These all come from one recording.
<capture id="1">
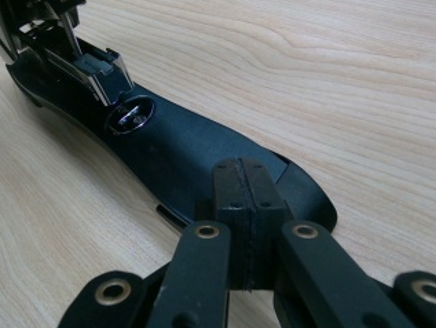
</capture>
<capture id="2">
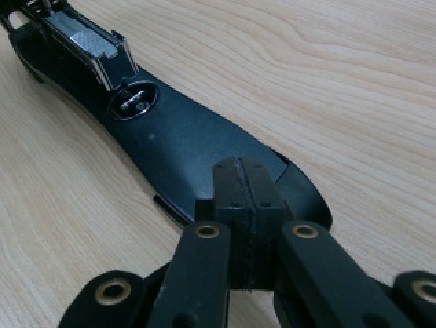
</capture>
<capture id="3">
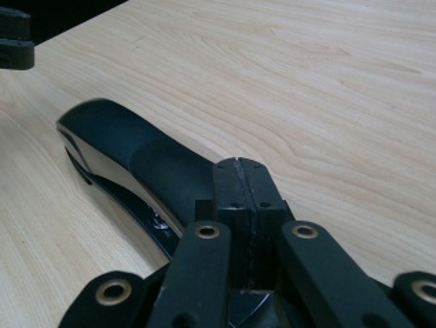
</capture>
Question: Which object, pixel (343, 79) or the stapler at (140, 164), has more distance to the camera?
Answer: pixel (343, 79)

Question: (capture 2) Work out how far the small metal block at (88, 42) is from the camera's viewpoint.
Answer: approximately 0.135 m

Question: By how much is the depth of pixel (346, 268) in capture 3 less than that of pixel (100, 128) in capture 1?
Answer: 0.097 m

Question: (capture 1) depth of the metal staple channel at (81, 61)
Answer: approximately 0.140 m

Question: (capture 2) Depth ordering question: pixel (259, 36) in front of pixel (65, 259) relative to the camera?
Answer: no

